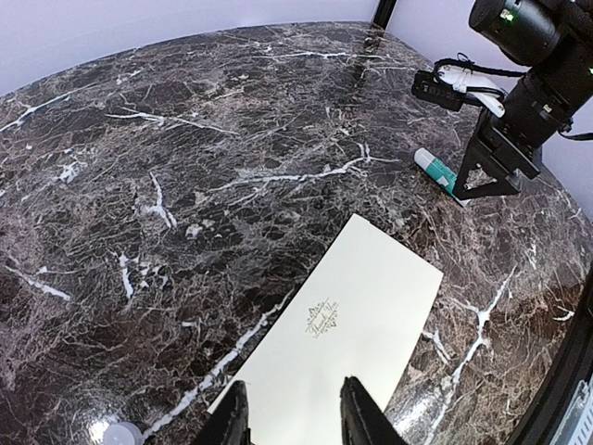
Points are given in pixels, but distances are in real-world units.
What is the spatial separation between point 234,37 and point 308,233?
0.401m

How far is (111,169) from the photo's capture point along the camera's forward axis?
0.287 metres

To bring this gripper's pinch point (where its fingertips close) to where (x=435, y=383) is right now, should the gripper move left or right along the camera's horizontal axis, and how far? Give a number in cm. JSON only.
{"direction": "right", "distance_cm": 12.2}

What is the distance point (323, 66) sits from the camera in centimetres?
47.0

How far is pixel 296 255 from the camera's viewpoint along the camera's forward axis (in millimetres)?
273

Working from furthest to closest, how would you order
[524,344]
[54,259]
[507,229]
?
1. [507,229]
2. [524,344]
3. [54,259]

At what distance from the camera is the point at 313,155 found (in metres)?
0.345

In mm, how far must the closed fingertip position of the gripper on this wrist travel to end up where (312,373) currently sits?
138

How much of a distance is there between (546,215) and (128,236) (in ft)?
1.823

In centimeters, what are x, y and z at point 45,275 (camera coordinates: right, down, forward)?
(-20.8, 4.5, 21.5)

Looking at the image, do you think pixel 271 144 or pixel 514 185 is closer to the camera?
pixel 514 185

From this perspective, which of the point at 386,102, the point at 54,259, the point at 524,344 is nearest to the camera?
the point at 54,259

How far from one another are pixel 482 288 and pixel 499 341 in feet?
0.196

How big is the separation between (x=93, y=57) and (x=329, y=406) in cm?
58.3

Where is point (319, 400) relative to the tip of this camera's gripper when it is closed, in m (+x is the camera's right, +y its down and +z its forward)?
(0.020, 0.074, 0.115)

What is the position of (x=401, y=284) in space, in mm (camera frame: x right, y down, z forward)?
(102, 55, 272)

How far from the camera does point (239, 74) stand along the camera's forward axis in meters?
0.413

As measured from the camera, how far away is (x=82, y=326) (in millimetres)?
202

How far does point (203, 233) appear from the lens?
10.54 inches

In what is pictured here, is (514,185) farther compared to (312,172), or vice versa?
(312,172)

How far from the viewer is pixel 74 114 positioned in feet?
1.057

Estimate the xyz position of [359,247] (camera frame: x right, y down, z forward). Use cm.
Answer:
(6.5, 2.1, 28.7)

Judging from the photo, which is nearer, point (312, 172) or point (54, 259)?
point (54, 259)

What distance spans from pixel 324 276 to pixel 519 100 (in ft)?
0.766

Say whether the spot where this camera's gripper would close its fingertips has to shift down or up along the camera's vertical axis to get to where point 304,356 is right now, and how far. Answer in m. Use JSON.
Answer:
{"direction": "down", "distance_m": 0.045}

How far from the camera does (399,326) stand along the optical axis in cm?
24.9

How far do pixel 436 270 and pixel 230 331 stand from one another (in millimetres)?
202
